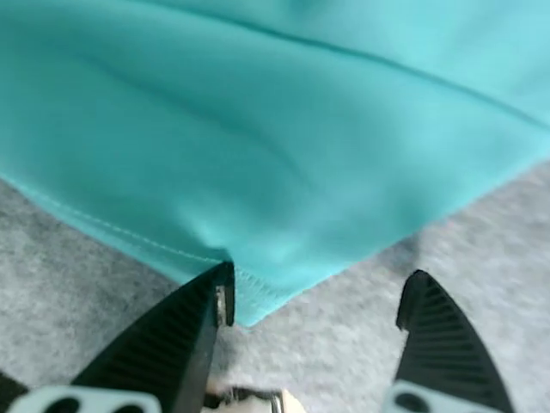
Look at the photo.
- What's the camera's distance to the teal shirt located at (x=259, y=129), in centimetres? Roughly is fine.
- Around 10 cm.
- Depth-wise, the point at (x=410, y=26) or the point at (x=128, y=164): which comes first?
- The point at (x=410, y=26).
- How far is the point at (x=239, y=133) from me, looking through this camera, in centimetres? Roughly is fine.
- Around 10 cm.
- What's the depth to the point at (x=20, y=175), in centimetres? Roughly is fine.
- Around 12 cm.
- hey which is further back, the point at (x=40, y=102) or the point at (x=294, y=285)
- The point at (x=294, y=285).
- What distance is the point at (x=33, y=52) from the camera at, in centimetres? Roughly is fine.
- Around 10 cm.
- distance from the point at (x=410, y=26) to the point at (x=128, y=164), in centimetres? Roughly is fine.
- Around 8 cm.
